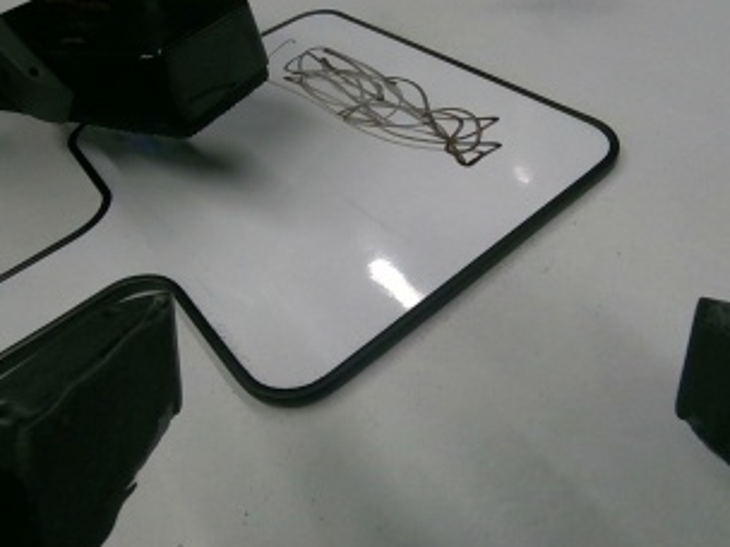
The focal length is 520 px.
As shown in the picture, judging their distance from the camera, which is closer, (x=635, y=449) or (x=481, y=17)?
(x=635, y=449)

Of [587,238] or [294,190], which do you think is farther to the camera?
[294,190]

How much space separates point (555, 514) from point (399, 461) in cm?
3.9

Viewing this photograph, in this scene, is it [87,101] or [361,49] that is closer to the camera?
[87,101]

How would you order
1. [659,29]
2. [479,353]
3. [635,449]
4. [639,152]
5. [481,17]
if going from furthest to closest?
[481,17] > [659,29] > [639,152] > [479,353] > [635,449]

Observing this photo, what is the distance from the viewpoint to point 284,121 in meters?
0.233

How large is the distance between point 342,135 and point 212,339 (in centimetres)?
10.4

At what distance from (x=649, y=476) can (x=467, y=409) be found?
0.045 meters

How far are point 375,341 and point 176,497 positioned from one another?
67 millimetres

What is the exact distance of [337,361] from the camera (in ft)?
0.498

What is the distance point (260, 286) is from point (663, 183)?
14.4cm

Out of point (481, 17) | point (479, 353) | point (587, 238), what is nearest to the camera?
point (479, 353)

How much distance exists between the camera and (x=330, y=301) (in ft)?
0.544

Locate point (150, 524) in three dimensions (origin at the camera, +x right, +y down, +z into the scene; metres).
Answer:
(-0.055, 0.064, 0.134)

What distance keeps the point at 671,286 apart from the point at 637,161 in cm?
5.7

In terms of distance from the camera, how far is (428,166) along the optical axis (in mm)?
198

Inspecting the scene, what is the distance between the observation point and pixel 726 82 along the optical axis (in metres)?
0.209

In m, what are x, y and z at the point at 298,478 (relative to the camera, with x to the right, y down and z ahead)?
(-0.017, 0.053, 0.135)

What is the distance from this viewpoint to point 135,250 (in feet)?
0.639

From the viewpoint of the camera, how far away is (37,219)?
0.222 m

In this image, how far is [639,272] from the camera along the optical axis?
159mm

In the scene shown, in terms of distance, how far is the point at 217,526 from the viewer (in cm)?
13.0

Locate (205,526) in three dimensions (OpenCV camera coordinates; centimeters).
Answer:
(-4.0, 6.3, 13.1)
